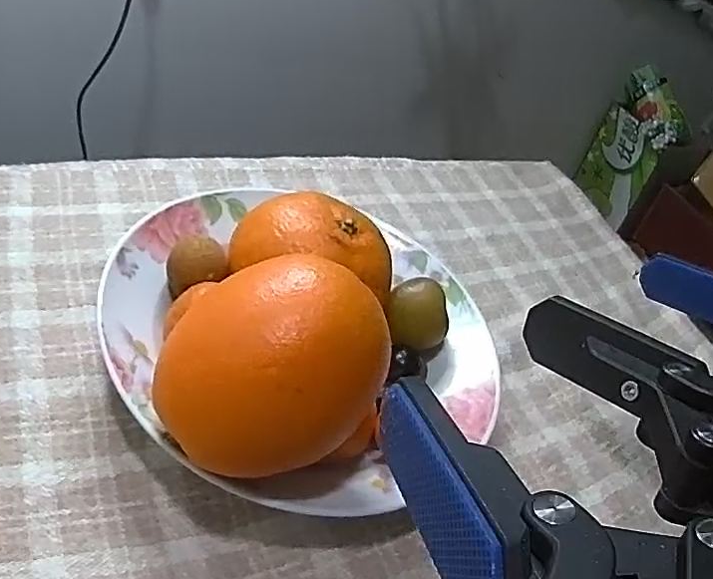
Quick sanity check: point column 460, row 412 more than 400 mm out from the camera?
no

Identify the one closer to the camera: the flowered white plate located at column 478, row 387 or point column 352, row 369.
point column 352, row 369

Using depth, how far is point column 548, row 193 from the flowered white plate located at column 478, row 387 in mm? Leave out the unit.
288

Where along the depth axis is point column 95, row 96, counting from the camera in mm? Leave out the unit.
479

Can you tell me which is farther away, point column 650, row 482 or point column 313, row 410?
point column 650, row 482

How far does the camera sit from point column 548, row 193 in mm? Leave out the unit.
504

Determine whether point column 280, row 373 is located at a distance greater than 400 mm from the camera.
no

